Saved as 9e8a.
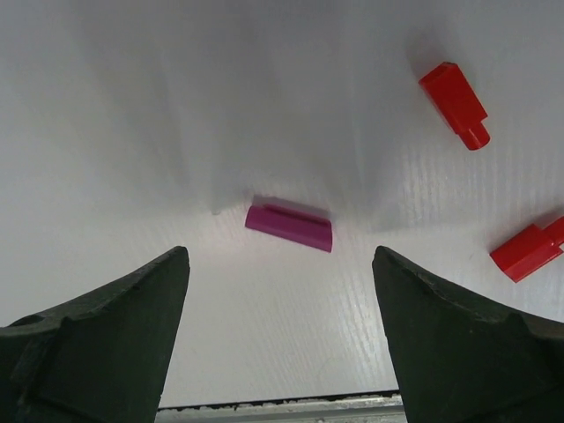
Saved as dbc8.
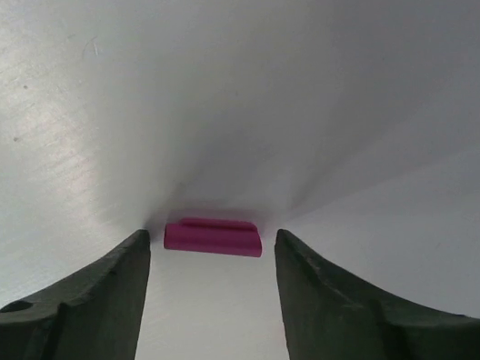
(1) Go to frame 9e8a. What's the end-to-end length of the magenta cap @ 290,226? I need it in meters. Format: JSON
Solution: {"answer_m": 0.041}
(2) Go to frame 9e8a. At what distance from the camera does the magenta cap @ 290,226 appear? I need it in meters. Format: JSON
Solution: {"answer_m": 0.158}
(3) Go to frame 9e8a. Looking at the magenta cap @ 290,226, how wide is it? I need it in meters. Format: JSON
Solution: {"answer_m": 0.015}
